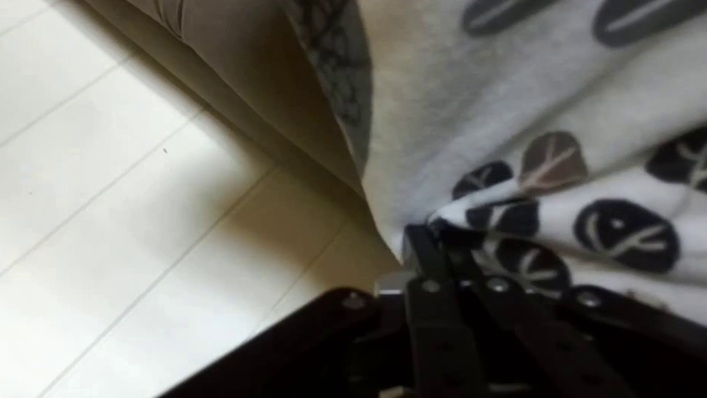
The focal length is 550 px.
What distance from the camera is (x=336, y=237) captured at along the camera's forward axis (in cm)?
48.3

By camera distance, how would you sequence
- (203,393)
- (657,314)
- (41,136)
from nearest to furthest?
(203,393) < (657,314) < (41,136)

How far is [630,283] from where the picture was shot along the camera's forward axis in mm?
156

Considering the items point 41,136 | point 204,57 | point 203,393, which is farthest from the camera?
point 41,136

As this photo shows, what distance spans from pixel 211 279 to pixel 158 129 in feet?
0.471

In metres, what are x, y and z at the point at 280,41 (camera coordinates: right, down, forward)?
(-0.048, -0.102, 0.357)

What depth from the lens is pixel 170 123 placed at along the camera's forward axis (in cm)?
48.7

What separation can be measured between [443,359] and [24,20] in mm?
532

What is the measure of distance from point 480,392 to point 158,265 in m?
0.392

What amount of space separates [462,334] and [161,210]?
15.60 inches

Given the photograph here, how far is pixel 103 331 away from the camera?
0.406 m

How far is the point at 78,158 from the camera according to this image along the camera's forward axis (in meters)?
0.452

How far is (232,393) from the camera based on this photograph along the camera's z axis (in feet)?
0.301

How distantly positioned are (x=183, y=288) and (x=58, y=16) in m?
0.281

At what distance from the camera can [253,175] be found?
1.601ft

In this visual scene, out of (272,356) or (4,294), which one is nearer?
(272,356)

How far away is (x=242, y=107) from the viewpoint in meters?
0.459

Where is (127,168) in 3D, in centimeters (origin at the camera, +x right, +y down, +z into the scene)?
(-19.1, -2.6, 46.1)

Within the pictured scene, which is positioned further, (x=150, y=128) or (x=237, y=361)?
(x=150, y=128)

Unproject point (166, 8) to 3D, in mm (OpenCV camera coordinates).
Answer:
(-130, -133, 381)

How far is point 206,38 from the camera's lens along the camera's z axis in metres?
0.375

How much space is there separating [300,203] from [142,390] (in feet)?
0.635

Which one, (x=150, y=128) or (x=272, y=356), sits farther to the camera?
(x=150, y=128)
